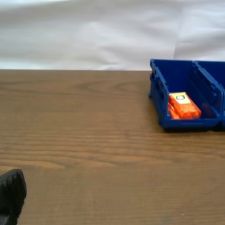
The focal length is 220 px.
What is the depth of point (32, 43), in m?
0.568
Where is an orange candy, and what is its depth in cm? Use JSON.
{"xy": [183, 106], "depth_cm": 39.1}
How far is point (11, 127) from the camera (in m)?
0.389
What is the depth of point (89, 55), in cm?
59.4
